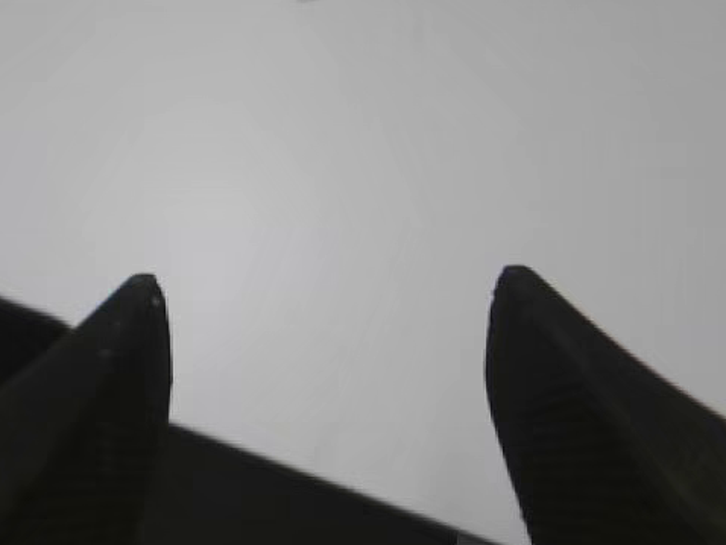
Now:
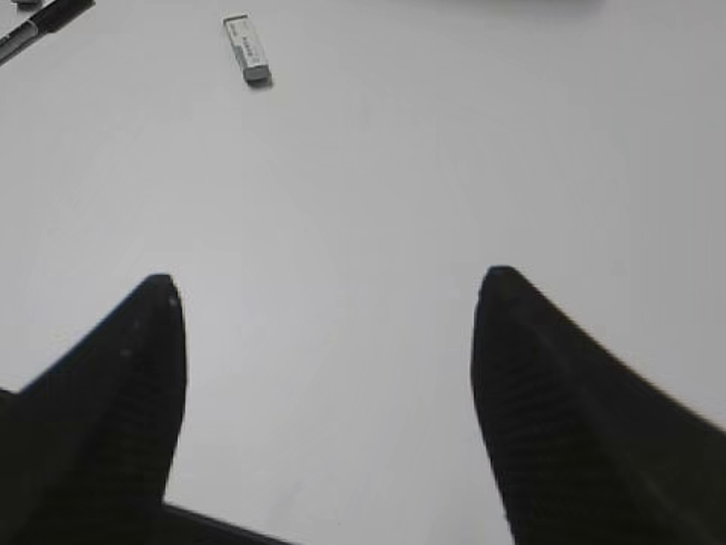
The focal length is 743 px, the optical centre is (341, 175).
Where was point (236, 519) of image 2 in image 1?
[283, 444]
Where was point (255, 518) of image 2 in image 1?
[303, 443]
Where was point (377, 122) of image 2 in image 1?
[435, 33]
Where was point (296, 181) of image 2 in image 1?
[348, 97]
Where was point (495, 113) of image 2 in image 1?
[565, 25]
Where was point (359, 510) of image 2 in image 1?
[406, 441]
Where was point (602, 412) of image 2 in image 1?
on the gripper
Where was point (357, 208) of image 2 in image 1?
[411, 129]
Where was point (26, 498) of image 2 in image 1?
on the gripper
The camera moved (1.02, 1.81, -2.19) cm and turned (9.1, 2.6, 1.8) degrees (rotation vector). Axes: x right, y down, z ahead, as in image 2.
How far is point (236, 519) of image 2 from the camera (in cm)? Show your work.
Same point in image 1: (283, 444)
Lens distortion: small
Corrected for the turn = (283, 444) rotated by (-9.1, -2.6, -1.8) degrees = (254, 591)
Shift in y = 591 - 519 = 72 px
Pixels from centre = 591 - 175 = 416 px
Depth = (focal length * move down - pixels from centre * move ahead) / shift = (743 * 1.81 - 416 * (-2.19)) / 72 = (1344.83 - (-911.04)) / 72 = 2255.87 / 72 = 31.3 cm
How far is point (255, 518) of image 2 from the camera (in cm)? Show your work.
Same point in image 1: (303, 443)
Lens distortion: small
Corrected for the turn = (303, 443) rotated by (-9.1, -2.6, -1.8) degrees = (276, 589)
Shift in y = 589 - 518 = 71 px
Pixels from centre = 589 - 175 = 414 px
Depth = (focal length * move down - pixels from centre * move ahead) / shift = (743 * 1.81 - 414 * (-2.19)) / 71 = (1344.83 - (-906.66)) / 71 = 2251.49 / 71 = 31.7 cm
